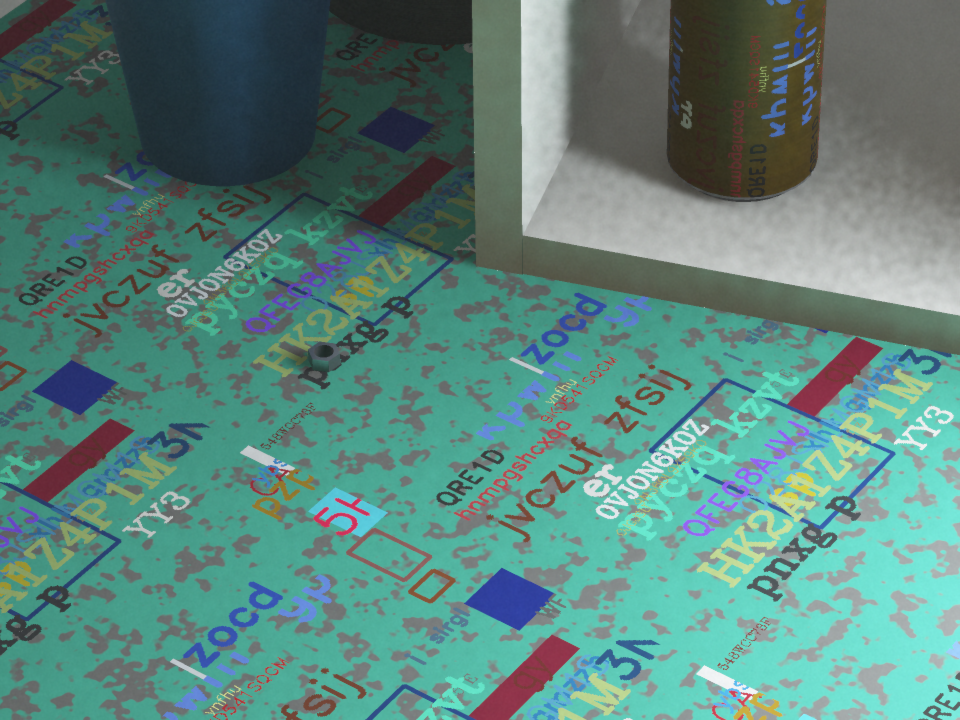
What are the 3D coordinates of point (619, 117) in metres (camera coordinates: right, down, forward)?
(0.050, -0.087, 1.363)

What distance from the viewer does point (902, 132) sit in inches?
53.31

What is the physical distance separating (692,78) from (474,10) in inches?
3.39

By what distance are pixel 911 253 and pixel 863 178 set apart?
45 millimetres

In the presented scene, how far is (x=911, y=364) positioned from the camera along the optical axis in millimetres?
1281

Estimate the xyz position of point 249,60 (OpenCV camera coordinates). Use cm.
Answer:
(-8.0, -10.4, 132.1)

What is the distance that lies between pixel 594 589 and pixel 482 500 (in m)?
0.06

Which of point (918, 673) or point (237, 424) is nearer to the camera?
point (918, 673)

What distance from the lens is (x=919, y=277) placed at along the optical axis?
4.231ft

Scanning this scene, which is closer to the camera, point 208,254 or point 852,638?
point 852,638

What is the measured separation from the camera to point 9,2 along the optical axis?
2.71 m

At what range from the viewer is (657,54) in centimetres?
139.3

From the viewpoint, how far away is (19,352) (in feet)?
4.24

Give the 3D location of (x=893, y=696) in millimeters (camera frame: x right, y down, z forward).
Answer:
(126, 103, 1158)

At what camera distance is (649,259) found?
130.0cm

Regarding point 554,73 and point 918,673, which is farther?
point 554,73

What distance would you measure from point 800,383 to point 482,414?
10.8cm

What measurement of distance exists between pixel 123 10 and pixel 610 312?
199 mm

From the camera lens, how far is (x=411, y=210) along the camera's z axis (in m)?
1.35

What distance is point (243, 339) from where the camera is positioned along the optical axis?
1.29 metres

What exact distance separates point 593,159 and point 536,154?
0.04 m
